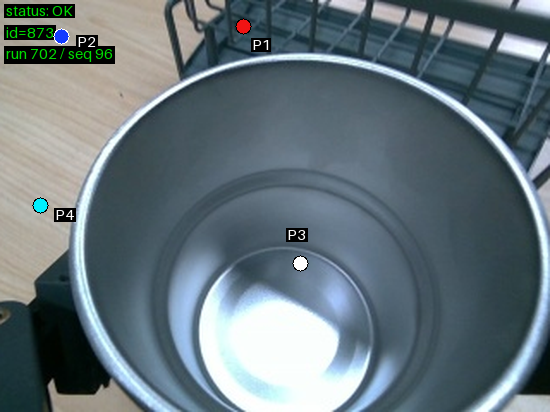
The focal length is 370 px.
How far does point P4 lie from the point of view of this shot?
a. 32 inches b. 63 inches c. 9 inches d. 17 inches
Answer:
c
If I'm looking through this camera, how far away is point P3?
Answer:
5 inches
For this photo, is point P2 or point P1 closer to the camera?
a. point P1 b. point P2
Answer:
a
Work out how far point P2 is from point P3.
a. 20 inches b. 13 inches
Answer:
b
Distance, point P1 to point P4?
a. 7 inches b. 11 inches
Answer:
a
